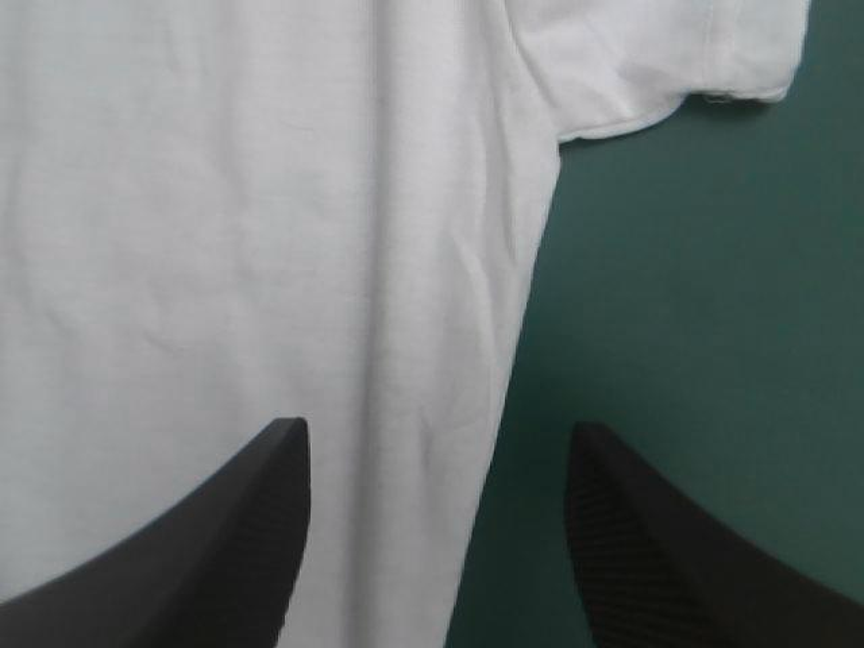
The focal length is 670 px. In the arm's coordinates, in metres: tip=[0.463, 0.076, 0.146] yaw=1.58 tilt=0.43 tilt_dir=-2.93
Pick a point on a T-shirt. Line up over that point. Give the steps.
T-shirt: at (243, 204)
Where the gripper would land: (453, 423)
Gap right in the picture ≈ -0.061 m
Gap up in the picture ≈ 0.060 m
Picture right, in the arm's axes = (cos(yaw), sin(yaw)) = (cos(1.58), sin(1.58)) = (-0.009, 1.000)
Picture up, in the arm's axes = (-sin(yaw), cos(yaw)) = (-1.000, -0.009)
Move = gap right × picture right + gap up × picture up = -0.061 × (-0.009, 1.000) + 0.060 × (-1.000, -0.009) = (-0.059, -0.062) m
New position = tip + move = (0.463, 0.076) + (-0.059, -0.062) = (0.404, 0.014) m
Distance to move = √((-0.059)² + (-0.062)²) = 0.086 m
Lined up to begin with (within 0.02 m)? 0.086 ≥ 0.02, so no
